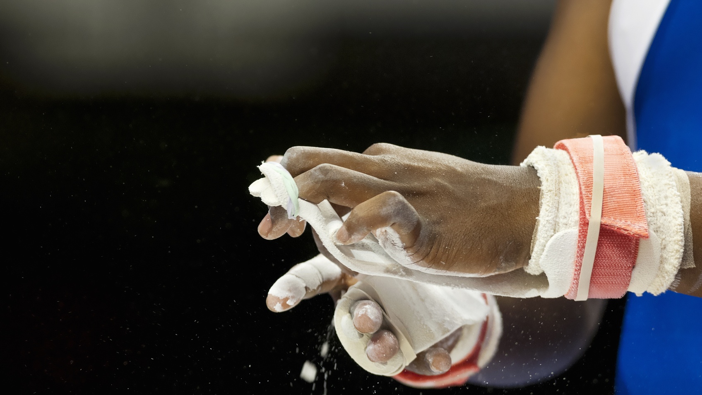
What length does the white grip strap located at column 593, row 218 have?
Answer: 9.1 cm.
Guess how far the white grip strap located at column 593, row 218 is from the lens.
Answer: 32.2 cm.
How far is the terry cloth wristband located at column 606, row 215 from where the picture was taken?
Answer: 32.3 cm.
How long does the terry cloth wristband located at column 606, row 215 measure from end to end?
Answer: 9.0 cm.
